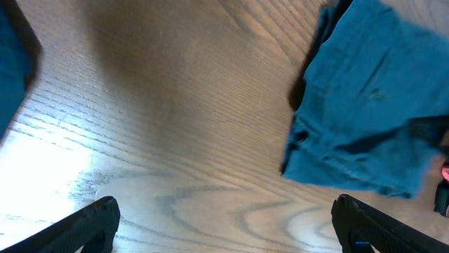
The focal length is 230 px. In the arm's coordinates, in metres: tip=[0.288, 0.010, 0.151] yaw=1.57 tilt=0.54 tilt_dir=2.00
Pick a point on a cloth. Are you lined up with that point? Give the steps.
Cloth: at (376, 76)
Where the gripper would land: (149, 125)
Error right in the picture ≈ 0.379 m
Error up in the picture ≈ 0.049 m
Picture right, in the arm's axes = (cos(yaw), sin(yaw)) = (cos(1.57), sin(1.57)) = (0.001, 1.000)
Picture up, in the arm's axes = (-sin(yaw), cos(yaw)) = (-1.000, 0.001)
Move = error right × picture right + error up × picture up = 0.379 × (0.001, 1.000) + 0.049 × (-1.000, 0.001) = (-0.049, 0.379) m
Target = tip + move = (0.288, 0.010) + (-0.049, 0.379) = (0.239, 0.389) m
Distance to move = √((-0.049)² + 0.379²) = 0.382 m
Lined up (within 0.02 m)? 0.382 ≥ 0.02, so no
